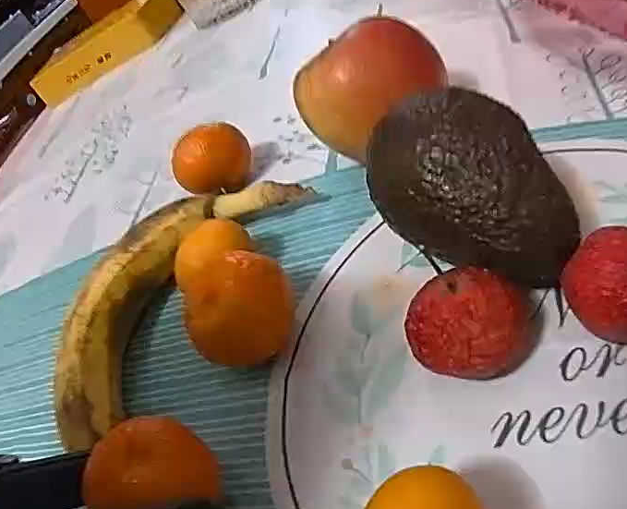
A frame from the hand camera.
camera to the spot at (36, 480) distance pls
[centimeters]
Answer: 15.7
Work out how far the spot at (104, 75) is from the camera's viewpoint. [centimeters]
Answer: 62.1
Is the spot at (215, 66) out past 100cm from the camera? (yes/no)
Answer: no
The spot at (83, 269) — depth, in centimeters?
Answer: 32.2
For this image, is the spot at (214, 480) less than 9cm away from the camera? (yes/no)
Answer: no
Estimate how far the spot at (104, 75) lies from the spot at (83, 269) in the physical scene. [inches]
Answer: 15.4
